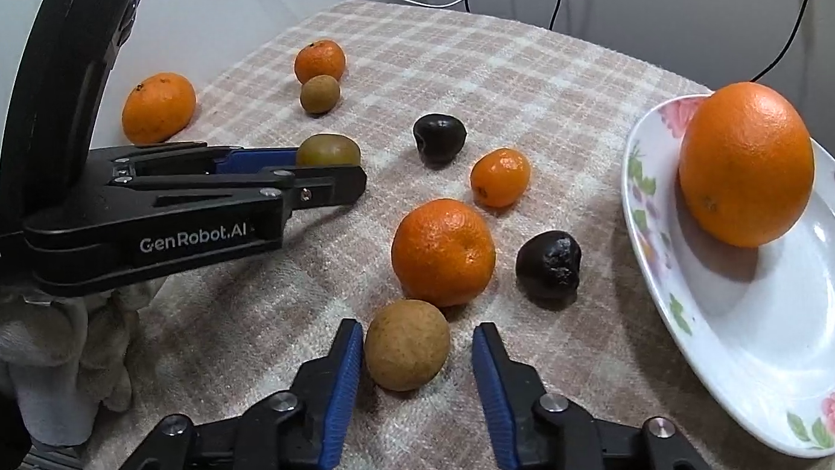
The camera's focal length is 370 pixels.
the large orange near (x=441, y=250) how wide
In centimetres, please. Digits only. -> 3.5
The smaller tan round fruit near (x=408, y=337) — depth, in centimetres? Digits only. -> 10.9
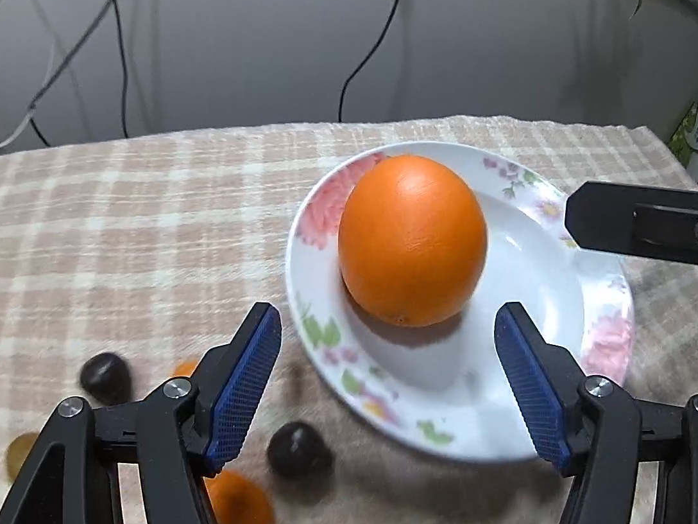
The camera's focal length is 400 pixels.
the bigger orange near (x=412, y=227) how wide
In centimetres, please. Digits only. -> 6.1
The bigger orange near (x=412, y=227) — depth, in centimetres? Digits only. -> 14.7
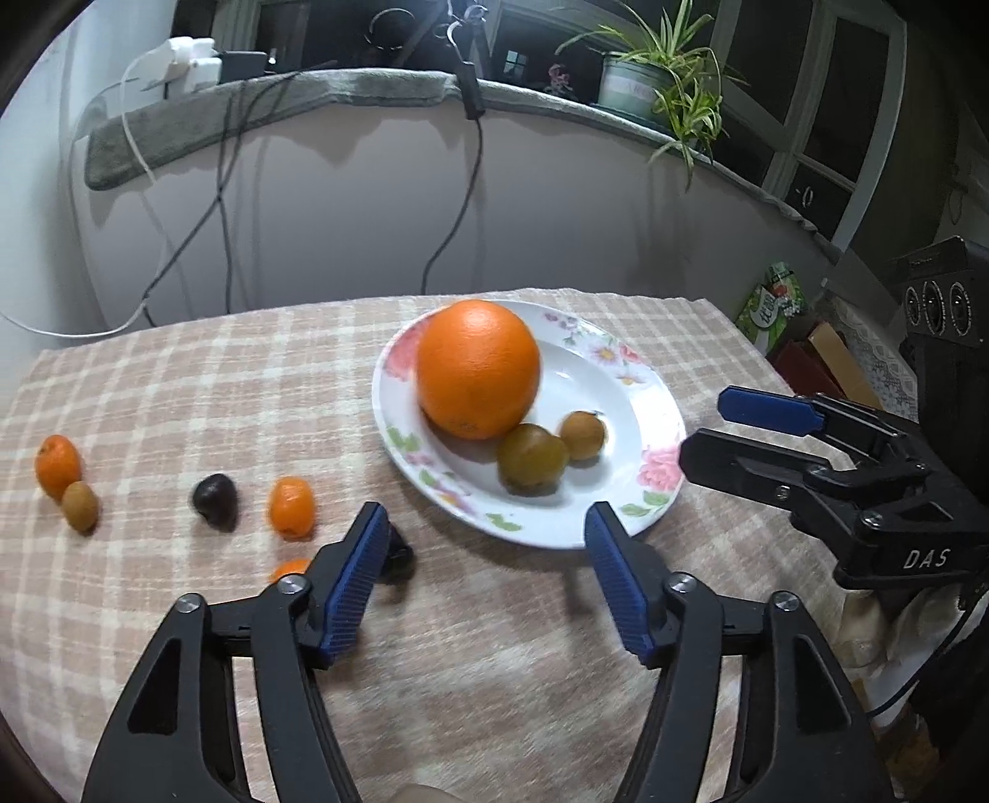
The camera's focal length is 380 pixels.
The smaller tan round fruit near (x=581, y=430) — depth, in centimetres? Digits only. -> 19.6
